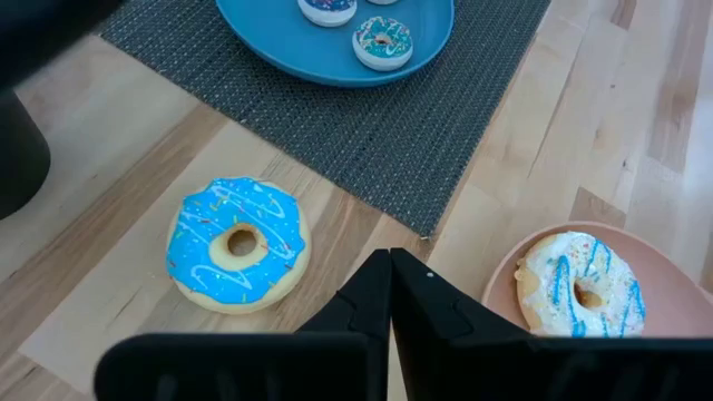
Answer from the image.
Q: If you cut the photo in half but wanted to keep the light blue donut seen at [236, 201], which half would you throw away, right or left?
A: right
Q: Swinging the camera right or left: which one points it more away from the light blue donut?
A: right
